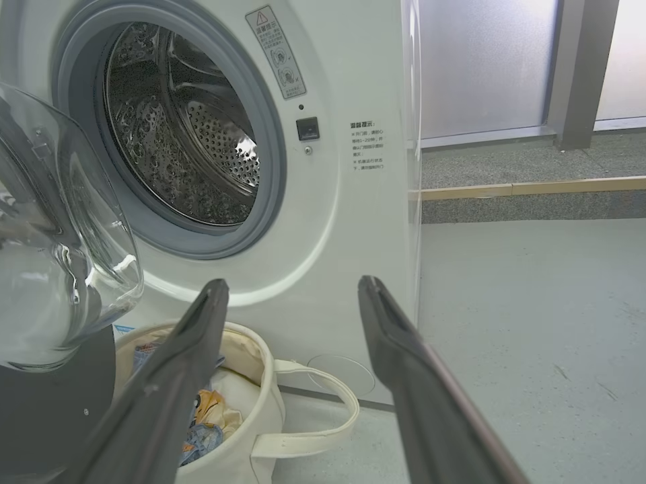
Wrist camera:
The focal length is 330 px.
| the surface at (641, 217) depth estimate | 35.8 inches. |
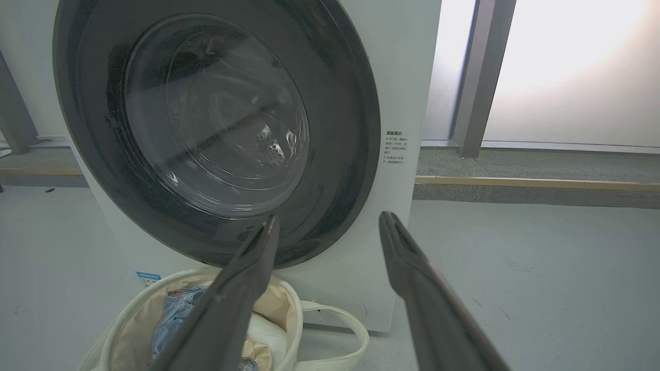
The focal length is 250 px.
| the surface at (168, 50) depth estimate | 14.0 inches. |
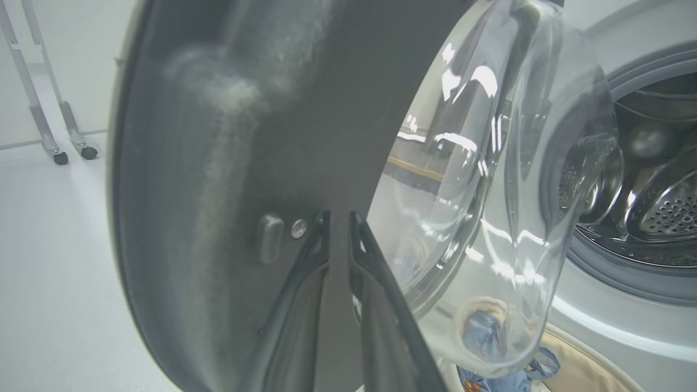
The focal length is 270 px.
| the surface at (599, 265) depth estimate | 15.3 inches. |
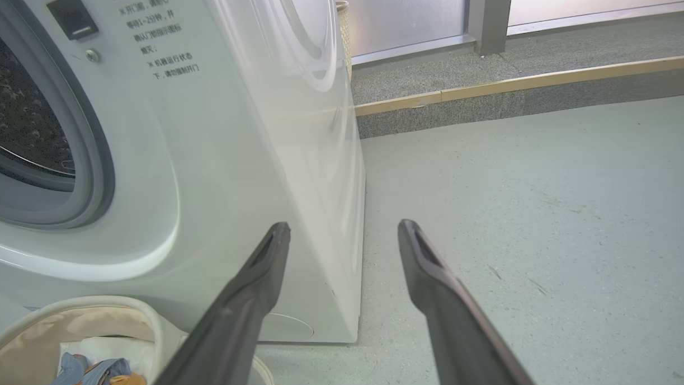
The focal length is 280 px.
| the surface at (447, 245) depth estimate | 21.4 inches. |
